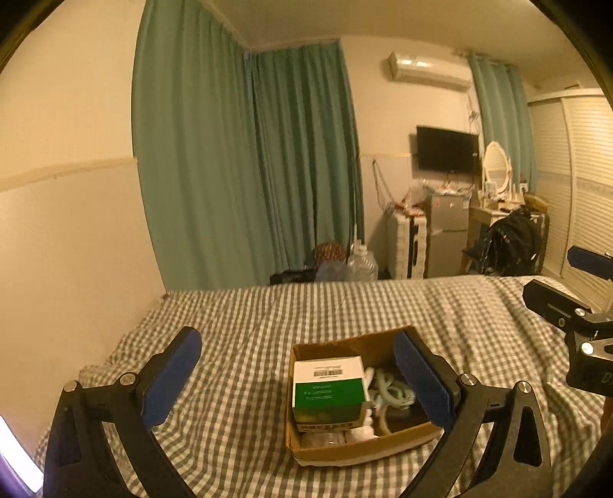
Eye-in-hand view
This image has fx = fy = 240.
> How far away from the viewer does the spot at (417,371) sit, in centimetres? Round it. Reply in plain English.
Roughly 8 centimetres.
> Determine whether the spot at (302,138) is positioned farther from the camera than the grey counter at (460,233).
I can't tell, because I don't see any grey counter.
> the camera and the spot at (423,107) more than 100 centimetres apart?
Yes.
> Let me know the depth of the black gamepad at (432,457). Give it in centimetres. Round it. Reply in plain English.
I don't see any black gamepad in this image.
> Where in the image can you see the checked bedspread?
(245,345)
